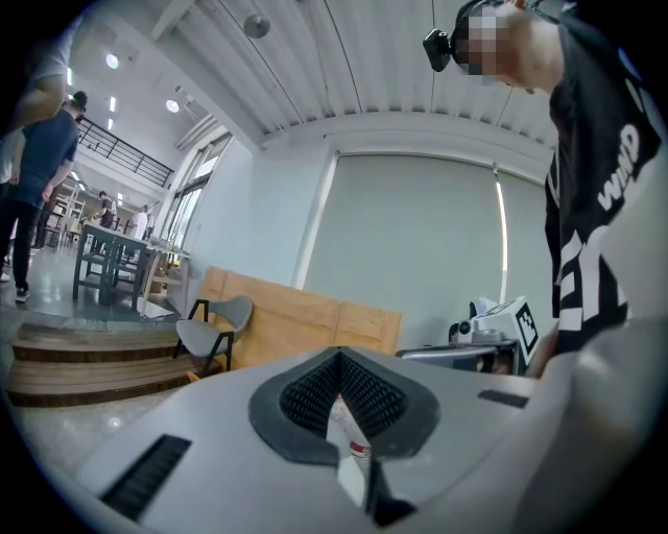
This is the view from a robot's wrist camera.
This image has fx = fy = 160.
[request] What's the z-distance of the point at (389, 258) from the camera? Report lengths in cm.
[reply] Around 126.2cm.
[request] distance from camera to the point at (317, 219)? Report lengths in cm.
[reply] Around 147.2cm.
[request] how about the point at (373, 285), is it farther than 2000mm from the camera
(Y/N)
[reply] N.
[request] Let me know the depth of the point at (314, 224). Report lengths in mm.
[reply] Around 1441mm.
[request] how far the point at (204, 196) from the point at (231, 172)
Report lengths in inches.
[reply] Around 27.5in.
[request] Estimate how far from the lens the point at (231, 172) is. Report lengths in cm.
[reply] Around 192.4cm.
